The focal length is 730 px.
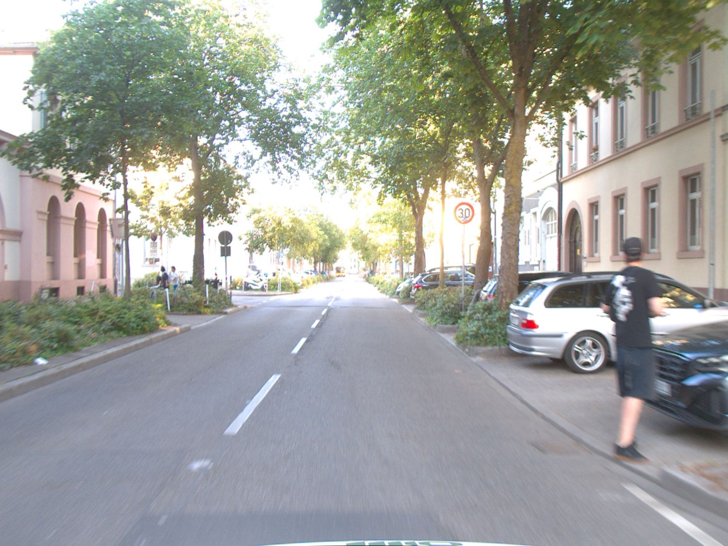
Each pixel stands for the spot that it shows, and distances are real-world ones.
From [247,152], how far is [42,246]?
922 cm

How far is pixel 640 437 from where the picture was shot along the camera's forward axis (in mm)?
6668

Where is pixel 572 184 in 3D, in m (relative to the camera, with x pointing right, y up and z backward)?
(8.44, 3.43, -29.76)

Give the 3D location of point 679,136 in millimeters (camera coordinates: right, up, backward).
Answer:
(8561, 3525, -19901)

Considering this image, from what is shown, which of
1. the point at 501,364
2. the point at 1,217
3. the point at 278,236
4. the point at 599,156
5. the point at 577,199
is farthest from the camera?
the point at 278,236

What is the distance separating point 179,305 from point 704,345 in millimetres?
20903

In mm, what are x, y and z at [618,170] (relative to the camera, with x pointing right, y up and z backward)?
(8499, 3250, -24528)

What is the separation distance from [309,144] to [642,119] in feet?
42.5

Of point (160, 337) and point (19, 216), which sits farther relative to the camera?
point (19, 216)

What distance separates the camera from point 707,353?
6440 millimetres

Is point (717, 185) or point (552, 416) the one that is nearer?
point (552, 416)

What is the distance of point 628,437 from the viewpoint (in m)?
6.32

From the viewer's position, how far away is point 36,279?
26.1 m

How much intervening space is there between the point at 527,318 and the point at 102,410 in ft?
20.6

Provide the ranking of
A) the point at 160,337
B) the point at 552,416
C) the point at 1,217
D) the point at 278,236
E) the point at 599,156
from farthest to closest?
the point at 278,236, the point at 599,156, the point at 1,217, the point at 160,337, the point at 552,416

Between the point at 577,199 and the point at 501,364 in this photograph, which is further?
the point at 577,199

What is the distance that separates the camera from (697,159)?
61.8 ft

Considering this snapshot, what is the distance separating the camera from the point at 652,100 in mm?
22241

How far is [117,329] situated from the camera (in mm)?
15884

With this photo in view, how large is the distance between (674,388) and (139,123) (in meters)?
15.6

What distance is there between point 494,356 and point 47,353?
772cm

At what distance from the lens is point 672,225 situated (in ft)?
66.7

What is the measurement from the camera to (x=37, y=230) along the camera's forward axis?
2619 cm
